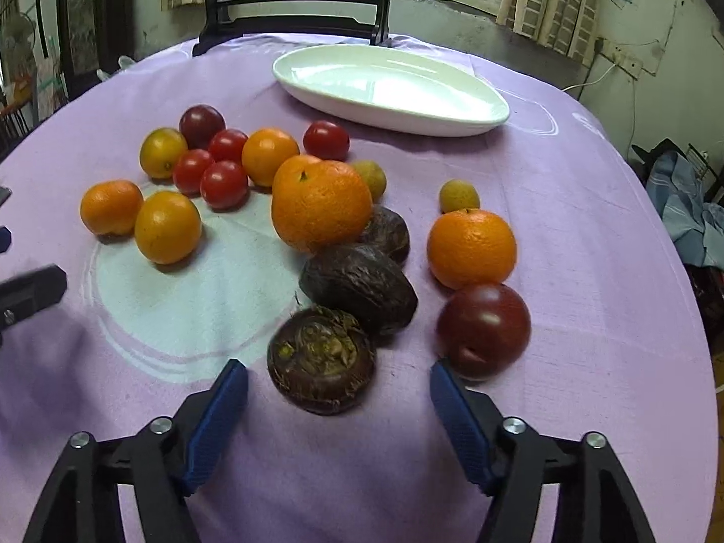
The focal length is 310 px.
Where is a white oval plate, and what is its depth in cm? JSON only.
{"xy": [370, 85], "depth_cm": 29.7}
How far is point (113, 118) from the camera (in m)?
0.261
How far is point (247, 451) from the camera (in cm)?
10.1
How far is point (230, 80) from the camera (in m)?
0.308
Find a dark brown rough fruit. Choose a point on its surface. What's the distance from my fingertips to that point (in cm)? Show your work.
Where the fingertips would meet: at (343, 368), depth: about 12.9 cm
Dark brown rough fruit: at (320, 357), depth: about 10.6 cm
Ahead = object depth - fingertip depth = 10.6 - 12.9 = -2.3 cm
Right of the fingertips: about -0.8 cm
Down from the fingertips: about -1.1 cm
Distance = sqrt(ahead^2 + right^2 + down^2) = sqrt((-2.3)^2 + (-0.8)^2 + (-1.1)^2) = 2.7 cm
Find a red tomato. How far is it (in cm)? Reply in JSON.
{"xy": [326, 139], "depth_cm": 19.4}
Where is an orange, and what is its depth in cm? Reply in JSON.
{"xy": [108, 208], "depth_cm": 13.7}
